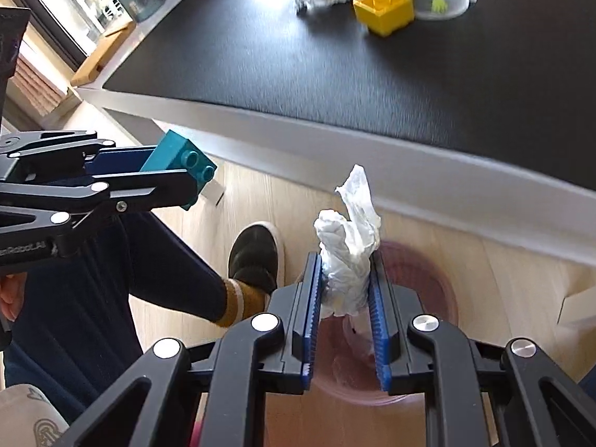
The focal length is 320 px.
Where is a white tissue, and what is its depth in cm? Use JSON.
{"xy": [348, 244], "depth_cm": 10.2}
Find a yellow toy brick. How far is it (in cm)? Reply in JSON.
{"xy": [383, 8], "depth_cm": 20.1}
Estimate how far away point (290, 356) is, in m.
0.07
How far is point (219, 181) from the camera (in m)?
0.79
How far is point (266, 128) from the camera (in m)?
0.22
